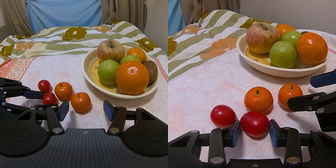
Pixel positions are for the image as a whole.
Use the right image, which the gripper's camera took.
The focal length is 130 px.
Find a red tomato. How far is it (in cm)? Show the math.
Location: (255, 124)
Opposite edges: (251, 136), (257, 112)
Apparent size = √((257 − 251)² + (136 − 112)²) = 25 px
Physical size ≈ 3.0 cm
Distance = focal length × physical size / apparent size = 130 × 3.0 / 25 = 15.6 cm
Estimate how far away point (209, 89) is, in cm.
21.4
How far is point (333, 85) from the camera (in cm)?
21.6
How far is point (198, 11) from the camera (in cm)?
91.8
